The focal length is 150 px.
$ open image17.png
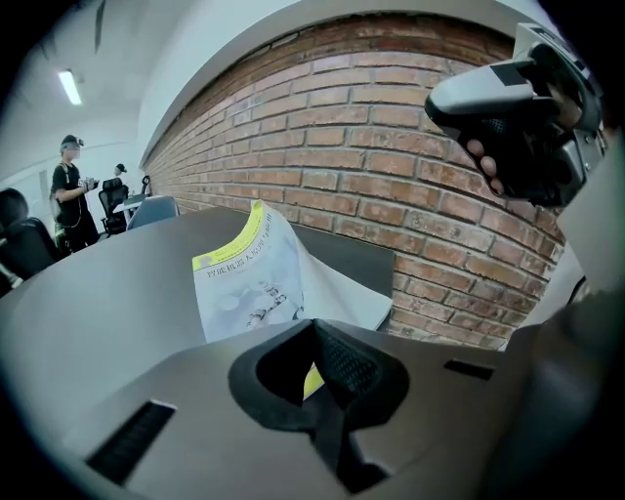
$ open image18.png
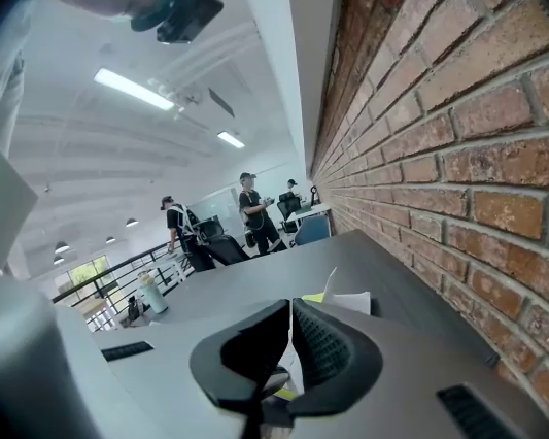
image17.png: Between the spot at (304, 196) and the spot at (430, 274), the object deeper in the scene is the spot at (304, 196).
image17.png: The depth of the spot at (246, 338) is 72mm.
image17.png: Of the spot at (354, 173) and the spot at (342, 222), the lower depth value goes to the spot at (354, 173).
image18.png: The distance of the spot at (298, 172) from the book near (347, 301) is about 4613mm.
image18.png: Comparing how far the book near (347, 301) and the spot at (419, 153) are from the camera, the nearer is the spot at (419, 153).
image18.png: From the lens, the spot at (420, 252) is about 285mm away.
